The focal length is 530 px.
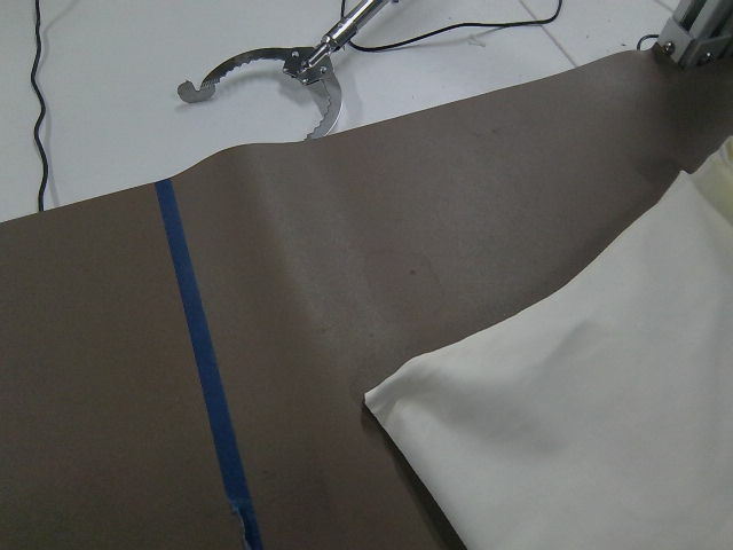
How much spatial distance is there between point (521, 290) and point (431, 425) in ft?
0.31

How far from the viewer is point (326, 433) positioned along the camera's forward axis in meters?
0.26

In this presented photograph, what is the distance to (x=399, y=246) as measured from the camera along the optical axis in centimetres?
31.1

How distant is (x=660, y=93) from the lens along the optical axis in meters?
0.38

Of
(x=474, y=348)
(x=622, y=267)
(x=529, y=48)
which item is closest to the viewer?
(x=474, y=348)

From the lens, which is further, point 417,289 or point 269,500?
point 417,289

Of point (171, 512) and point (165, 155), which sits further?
point (165, 155)

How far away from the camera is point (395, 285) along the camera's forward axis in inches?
11.76

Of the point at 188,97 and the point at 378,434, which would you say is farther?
the point at 188,97

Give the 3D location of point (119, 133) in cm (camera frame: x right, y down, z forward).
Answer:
(-23.0, -13.5, 49.6)

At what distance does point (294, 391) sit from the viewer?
268 millimetres

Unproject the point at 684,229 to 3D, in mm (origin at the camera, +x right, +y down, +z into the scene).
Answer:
(190, -29, 318)

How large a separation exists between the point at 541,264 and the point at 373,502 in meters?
0.16

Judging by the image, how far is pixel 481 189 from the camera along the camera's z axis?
0.33 meters

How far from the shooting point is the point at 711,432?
258 mm

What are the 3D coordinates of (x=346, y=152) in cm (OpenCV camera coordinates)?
(-1.3, -8.2, 34.7)

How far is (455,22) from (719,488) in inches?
20.16

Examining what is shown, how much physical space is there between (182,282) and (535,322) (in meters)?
0.20

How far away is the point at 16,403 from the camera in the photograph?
0.26 m

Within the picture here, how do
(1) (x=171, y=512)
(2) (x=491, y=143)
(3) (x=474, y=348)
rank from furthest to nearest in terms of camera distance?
(2) (x=491, y=143)
(3) (x=474, y=348)
(1) (x=171, y=512)

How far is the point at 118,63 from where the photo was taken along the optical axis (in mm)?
544

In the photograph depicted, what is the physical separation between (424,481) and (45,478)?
17.6cm

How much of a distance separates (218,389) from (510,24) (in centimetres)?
51.4
